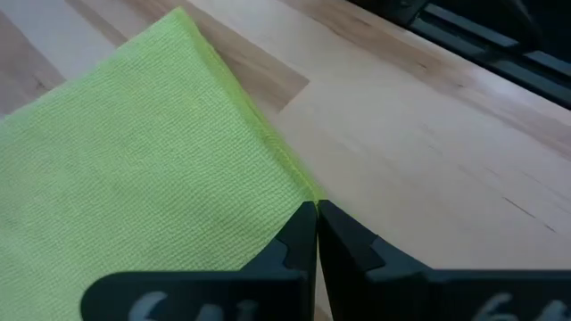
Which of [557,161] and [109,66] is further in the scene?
[109,66]

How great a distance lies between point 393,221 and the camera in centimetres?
11.7

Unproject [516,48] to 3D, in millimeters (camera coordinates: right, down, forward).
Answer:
(107, -54, 135)

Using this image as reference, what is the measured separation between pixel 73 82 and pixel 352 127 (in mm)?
165

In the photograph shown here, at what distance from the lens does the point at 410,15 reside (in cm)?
15.0

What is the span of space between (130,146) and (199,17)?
90mm

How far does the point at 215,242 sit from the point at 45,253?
0.084 metres

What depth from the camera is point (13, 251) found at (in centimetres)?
13.7

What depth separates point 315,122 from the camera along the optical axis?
0.454 feet

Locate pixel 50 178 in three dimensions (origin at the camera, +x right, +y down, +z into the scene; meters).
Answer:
(-0.124, 0.008, 0.149)

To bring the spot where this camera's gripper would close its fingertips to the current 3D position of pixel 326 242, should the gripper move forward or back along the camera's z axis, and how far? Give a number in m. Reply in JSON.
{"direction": "back", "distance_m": 0.023}

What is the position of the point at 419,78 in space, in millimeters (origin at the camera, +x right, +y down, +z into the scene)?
(64, -42, 140)

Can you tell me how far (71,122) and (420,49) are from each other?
19.2 cm

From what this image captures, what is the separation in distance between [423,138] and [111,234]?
5.87 inches

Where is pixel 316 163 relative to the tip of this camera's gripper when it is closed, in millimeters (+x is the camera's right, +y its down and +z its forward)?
(3, -19, 22)

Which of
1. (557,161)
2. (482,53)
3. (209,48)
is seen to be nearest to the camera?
(557,161)

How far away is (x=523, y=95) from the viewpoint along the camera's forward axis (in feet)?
0.424

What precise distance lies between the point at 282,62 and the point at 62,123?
5.03 inches

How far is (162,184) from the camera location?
0.138 metres

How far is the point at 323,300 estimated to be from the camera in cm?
11.1

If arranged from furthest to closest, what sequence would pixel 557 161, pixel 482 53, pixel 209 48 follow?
pixel 209 48
pixel 482 53
pixel 557 161

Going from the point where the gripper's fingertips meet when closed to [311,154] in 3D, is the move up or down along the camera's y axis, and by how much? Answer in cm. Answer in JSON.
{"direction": "up", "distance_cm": 2.3}

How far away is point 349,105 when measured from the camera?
14.0 centimetres

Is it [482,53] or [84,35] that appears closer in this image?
[482,53]

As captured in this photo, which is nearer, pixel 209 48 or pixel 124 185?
pixel 124 185

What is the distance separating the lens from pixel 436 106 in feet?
0.437

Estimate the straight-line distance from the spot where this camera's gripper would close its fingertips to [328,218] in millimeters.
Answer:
22
